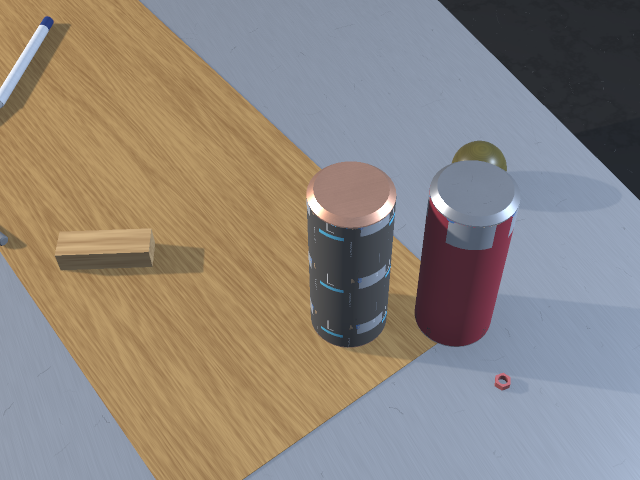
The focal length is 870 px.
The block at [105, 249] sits 24.8 in from the camera.
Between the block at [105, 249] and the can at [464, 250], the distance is 10.6 in.
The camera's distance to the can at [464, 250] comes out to 20.1 in.
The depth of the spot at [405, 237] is 25.9 in.
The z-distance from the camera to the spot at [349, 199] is 19.7 in.
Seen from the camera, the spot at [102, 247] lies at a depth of 24.9 in.
